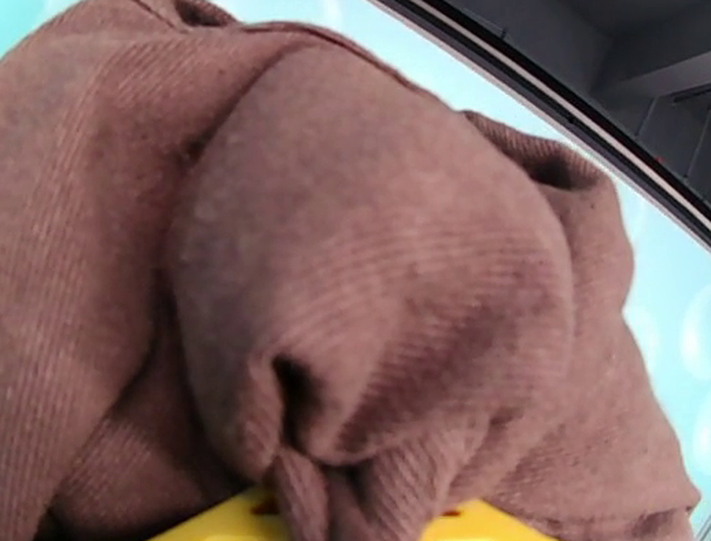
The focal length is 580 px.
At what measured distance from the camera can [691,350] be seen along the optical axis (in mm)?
811

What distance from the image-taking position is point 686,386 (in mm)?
818

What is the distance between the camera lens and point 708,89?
283.0cm

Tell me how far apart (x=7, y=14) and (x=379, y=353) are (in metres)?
0.456

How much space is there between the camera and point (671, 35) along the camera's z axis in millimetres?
2522

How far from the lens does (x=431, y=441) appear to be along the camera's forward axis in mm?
66

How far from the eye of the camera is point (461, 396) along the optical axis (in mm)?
65

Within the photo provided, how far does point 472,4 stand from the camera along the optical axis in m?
2.874

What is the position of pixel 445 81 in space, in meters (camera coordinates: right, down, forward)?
(0.116, -0.242, 0.713)

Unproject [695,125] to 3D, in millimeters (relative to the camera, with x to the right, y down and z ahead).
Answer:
(2133, -863, 3045)

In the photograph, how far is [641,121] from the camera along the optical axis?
9.956 ft

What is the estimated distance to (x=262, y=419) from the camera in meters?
0.066

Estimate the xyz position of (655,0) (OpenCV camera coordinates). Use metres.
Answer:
(1.607, -1.401, 2.492)
